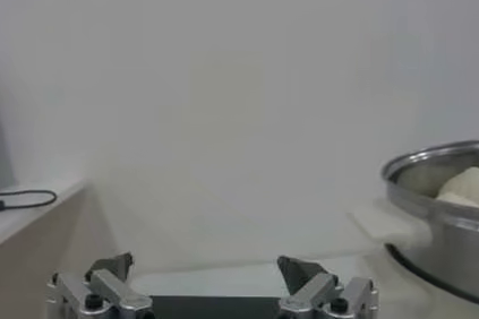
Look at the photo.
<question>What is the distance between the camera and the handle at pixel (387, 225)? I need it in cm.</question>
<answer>32.1 cm</answer>
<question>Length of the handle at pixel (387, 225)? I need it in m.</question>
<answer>0.068 m</answer>
